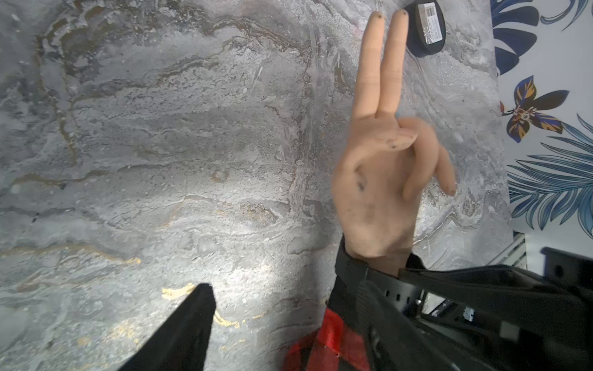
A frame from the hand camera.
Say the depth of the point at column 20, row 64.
12.9 cm
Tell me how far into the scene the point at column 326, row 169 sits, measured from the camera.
25.9 cm
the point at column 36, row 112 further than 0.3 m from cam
No
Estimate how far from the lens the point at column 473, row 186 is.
44.9 cm
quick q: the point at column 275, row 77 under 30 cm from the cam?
Yes
